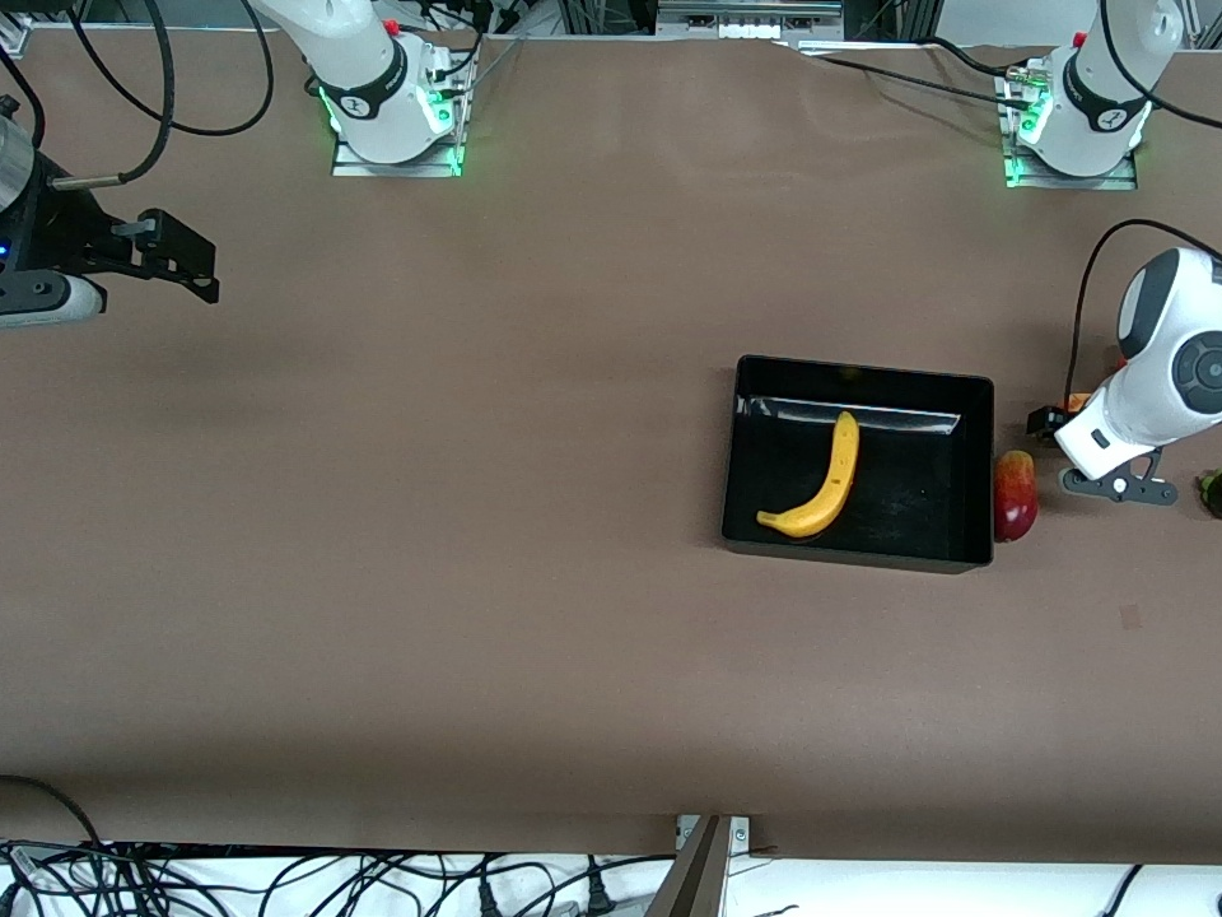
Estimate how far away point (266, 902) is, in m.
0.952
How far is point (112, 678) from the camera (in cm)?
101.9
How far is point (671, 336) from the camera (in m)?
1.173
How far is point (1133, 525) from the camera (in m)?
1.083
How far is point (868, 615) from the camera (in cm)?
104.8
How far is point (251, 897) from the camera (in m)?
0.953
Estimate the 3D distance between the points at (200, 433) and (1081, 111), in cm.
129.1
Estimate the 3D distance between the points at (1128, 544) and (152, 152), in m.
1.530
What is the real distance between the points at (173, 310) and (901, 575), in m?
1.084
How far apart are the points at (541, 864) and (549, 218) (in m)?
0.875
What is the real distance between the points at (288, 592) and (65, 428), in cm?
40.8
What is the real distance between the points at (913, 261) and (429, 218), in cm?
71.8
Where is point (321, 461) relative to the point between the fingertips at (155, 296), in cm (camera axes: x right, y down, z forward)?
-7.3, 13.8, 42.7
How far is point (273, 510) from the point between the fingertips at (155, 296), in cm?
46.9
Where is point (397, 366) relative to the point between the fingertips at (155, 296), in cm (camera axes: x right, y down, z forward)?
1.2, 0.5, 47.2
